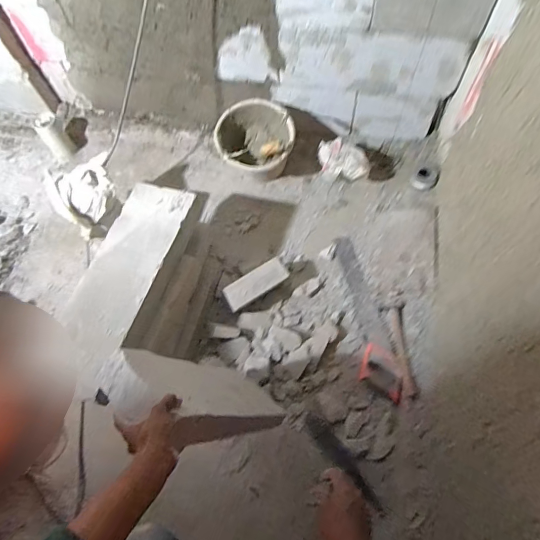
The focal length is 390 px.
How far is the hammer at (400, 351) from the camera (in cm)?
118.1
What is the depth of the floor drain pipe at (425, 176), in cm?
139.4
